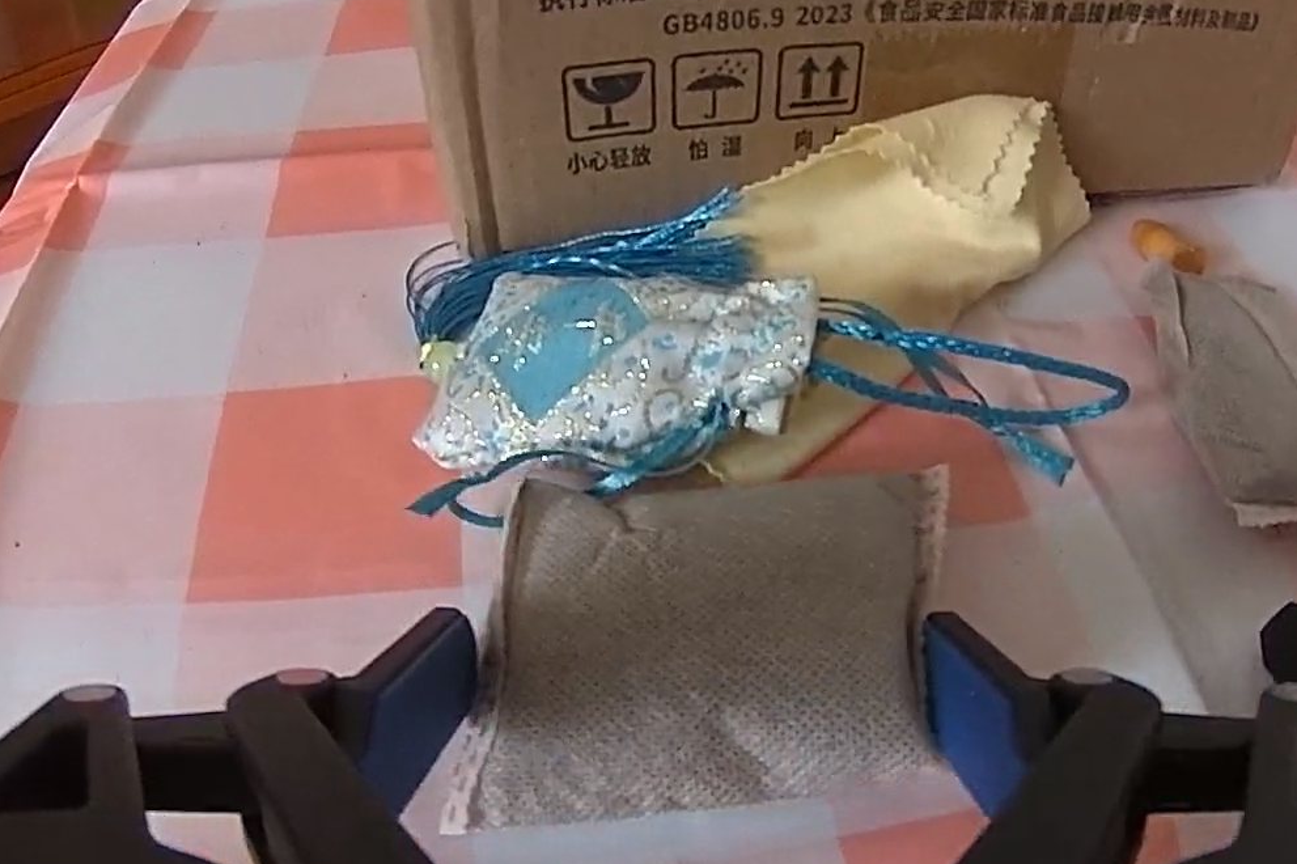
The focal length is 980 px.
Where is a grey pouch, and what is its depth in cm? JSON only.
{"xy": [703, 672], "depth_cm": 14.1}
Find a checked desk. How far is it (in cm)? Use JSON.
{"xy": [238, 253], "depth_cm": 23.5}
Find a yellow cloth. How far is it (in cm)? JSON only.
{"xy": [919, 220], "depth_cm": 21.9}
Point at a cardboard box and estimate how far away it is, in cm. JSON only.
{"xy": [840, 43], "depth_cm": 20.9}
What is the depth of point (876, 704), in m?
0.137
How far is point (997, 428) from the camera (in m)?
0.200
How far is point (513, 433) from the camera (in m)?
0.179
